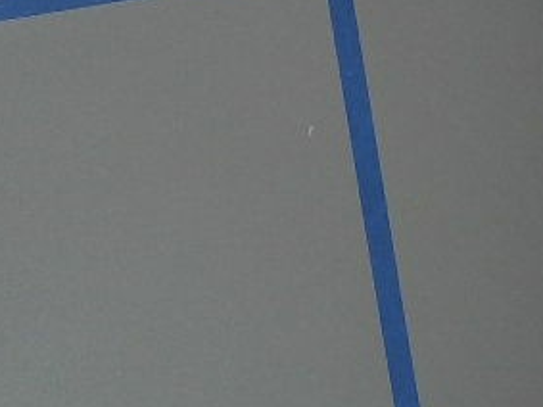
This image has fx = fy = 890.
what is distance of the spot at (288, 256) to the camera 0.360 m
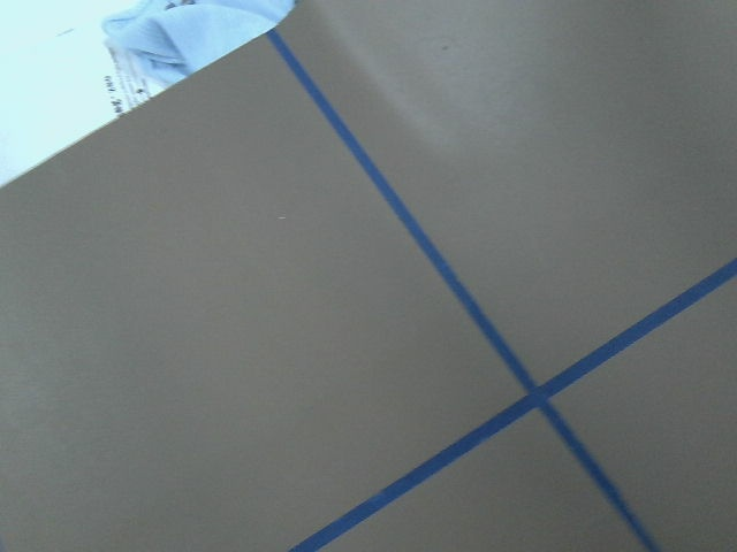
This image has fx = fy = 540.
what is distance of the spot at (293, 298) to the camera 0.423 m
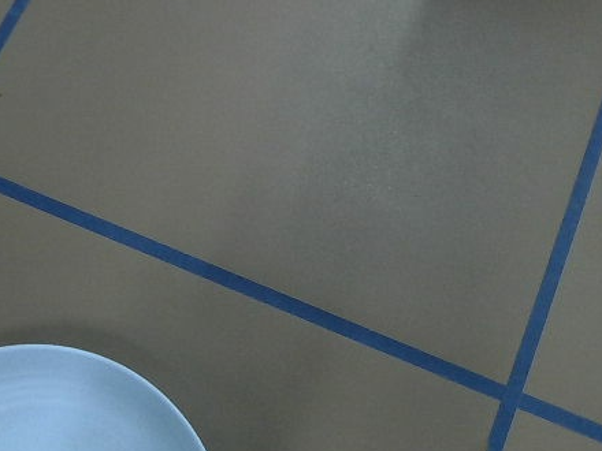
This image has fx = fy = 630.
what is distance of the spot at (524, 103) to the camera 0.443 m
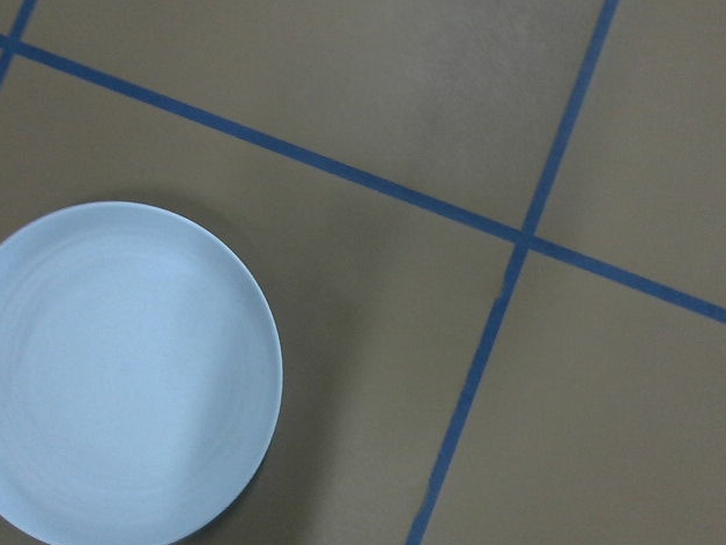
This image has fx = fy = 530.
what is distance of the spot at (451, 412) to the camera 0.373 m
